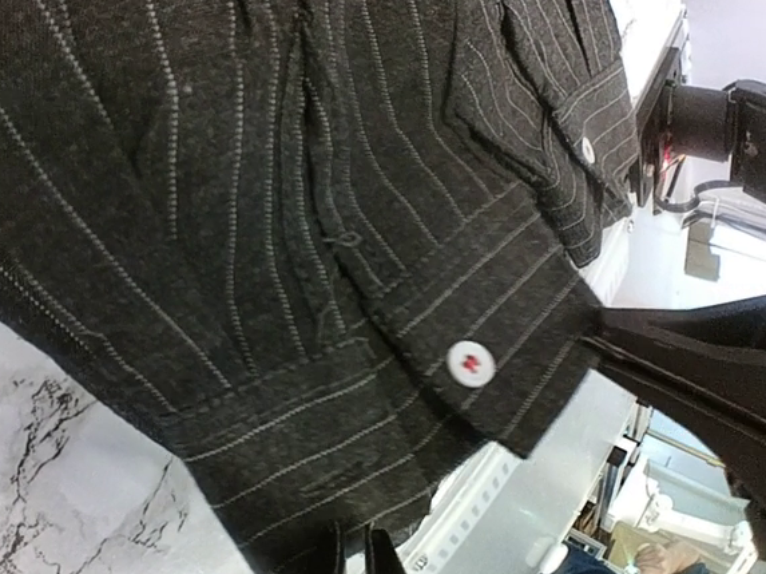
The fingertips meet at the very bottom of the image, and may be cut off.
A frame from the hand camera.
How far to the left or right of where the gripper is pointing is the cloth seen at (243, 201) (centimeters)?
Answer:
2.1 to the left
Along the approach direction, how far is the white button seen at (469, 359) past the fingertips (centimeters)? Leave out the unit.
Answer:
2.7
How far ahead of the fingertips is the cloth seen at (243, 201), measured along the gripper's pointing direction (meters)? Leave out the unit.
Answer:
0.018
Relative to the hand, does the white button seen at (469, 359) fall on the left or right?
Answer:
right
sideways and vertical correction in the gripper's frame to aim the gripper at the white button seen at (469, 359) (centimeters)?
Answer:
2.7 to the right, 3.4 up
